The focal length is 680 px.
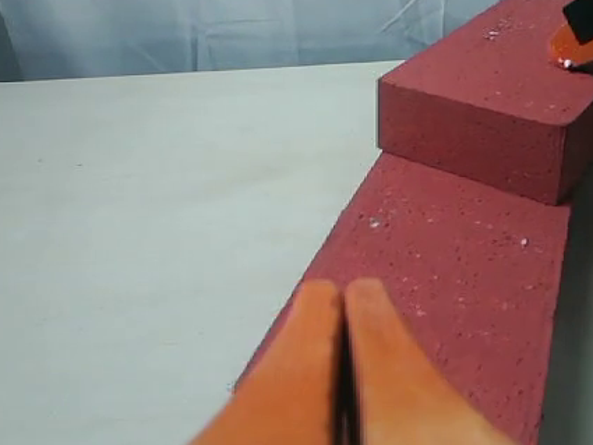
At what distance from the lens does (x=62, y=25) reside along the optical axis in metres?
0.72

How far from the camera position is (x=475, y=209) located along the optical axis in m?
0.33

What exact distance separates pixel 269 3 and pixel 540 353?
0.53 meters

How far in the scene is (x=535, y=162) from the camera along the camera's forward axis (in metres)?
0.33

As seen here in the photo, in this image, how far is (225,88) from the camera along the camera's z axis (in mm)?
658

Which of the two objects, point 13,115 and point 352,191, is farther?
point 13,115

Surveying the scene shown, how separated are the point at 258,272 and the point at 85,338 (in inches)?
4.07

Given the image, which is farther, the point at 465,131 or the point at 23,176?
the point at 23,176

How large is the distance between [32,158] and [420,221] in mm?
367

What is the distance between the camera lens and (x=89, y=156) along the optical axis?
56.2cm

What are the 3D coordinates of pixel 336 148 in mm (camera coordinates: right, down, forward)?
(33, -60, 550)

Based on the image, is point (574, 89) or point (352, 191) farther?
point (352, 191)

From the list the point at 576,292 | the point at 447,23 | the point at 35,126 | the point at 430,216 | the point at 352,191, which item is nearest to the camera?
the point at 430,216

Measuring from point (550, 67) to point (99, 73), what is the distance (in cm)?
52.3

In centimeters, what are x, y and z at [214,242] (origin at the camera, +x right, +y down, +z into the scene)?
(-5.4, 1.2, 45.8)

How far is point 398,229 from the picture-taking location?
31.8 centimetres

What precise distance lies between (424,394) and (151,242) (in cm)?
39.6

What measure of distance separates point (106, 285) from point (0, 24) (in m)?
0.43

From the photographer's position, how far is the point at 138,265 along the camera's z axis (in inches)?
17.48

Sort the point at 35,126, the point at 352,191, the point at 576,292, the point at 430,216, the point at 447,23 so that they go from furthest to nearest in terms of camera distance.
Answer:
the point at 447,23 → the point at 35,126 → the point at 352,191 → the point at 576,292 → the point at 430,216

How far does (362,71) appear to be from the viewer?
2.220 feet

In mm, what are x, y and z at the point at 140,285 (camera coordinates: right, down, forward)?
(-94, 37, 427)

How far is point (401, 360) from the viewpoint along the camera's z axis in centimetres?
8.9
